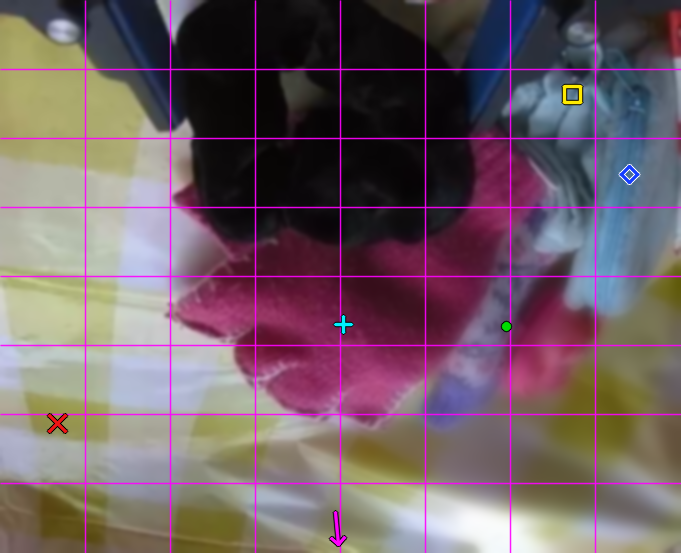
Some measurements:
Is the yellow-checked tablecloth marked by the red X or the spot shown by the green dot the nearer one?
The spot shown by the green dot.
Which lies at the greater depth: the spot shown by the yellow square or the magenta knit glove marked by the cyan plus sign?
The magenta knit glove marked by the cyan plus sign.
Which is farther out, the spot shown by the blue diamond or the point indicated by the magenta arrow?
The point indicated by the magenta arrow.
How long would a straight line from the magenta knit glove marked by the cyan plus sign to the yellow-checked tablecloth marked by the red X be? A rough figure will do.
About 225 millimeters.
